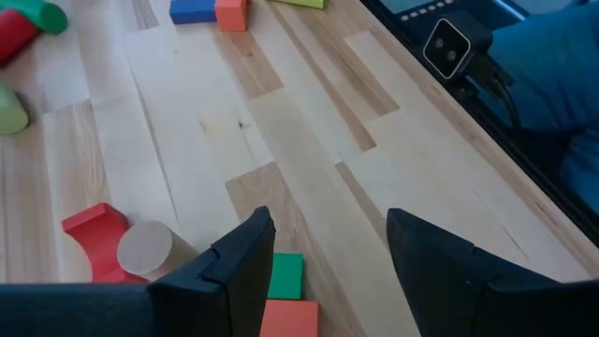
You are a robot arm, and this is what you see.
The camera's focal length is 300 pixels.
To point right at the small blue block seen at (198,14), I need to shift 12.7 cm left and 10.6 cm up.
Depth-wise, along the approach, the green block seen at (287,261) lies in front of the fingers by 7.7 cm.
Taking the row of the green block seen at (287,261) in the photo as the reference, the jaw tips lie above it.
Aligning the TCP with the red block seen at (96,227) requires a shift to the left.
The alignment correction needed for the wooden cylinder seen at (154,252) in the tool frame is 9.1 cm left and 4.2 cm down.
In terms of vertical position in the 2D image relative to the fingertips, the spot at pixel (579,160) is further up.
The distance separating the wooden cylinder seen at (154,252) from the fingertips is 10.9 cm.
